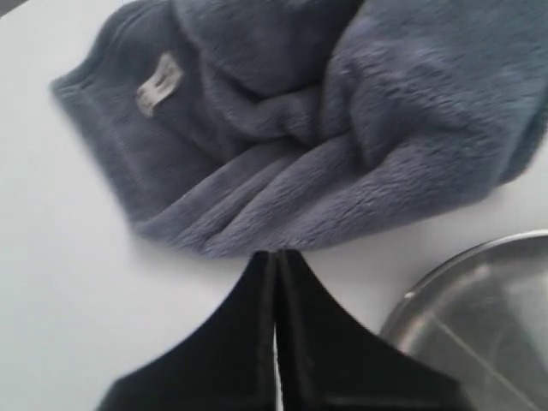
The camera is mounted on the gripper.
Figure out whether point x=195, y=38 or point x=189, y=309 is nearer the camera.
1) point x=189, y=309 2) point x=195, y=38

2)

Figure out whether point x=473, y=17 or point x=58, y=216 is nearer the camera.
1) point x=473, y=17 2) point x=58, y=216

1)

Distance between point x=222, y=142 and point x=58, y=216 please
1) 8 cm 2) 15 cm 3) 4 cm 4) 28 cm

2)

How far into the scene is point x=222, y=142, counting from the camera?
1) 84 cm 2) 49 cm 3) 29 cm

3)

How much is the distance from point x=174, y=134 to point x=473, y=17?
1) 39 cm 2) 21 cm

2)

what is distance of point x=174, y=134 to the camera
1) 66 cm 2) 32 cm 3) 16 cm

2)

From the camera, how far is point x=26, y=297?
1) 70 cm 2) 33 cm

2)

